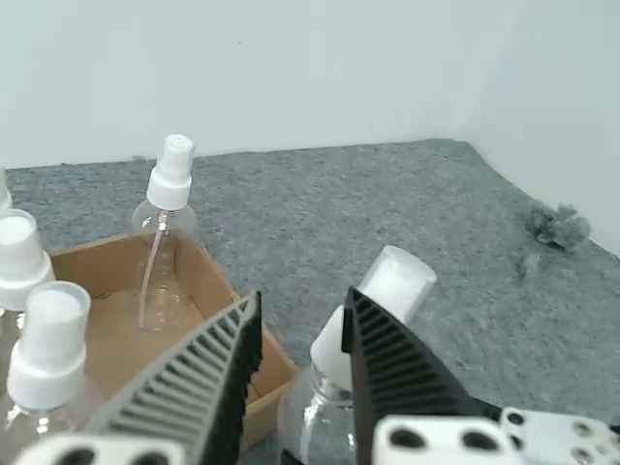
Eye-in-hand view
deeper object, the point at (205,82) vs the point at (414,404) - The point at (205,82)
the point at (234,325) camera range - 11.1cm
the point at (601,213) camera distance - 64.1cm
